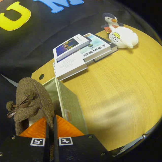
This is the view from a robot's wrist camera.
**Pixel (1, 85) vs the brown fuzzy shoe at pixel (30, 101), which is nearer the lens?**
brown fuzzy shoe at pixel (30, 101)

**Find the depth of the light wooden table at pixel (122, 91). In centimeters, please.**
31.4

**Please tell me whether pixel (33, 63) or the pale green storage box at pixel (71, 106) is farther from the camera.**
pixel (33, 63)

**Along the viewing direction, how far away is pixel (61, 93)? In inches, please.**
8.5

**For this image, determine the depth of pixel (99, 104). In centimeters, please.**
32.8

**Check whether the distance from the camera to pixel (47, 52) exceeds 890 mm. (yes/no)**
no

